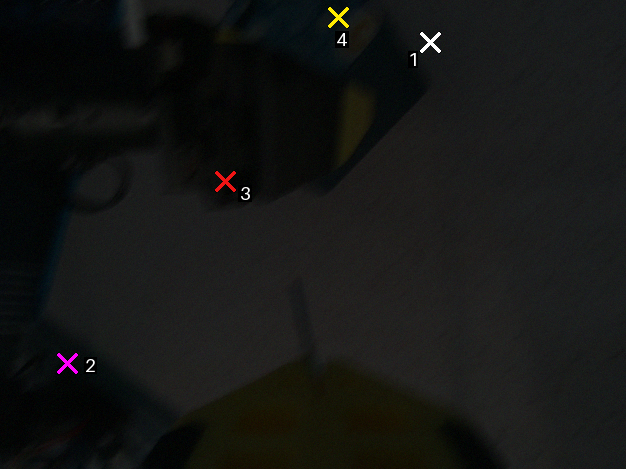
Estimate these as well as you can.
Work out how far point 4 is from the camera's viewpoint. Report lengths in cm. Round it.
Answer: 25
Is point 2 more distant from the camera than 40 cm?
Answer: yep
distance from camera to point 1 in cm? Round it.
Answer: 29
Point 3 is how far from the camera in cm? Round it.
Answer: 16
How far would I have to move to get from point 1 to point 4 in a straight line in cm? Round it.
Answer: 8
